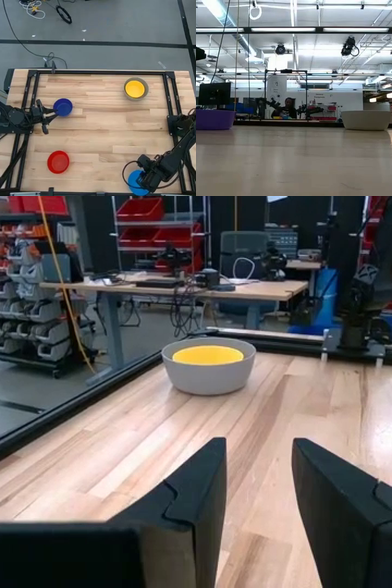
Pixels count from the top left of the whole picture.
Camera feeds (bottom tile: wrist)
How much space is there between your fingertips and the grey bowl located at 208,368?
A. 13 centimeters
B. 44 centimeters
C. 24 centimeters
D. 7 centimeters
B
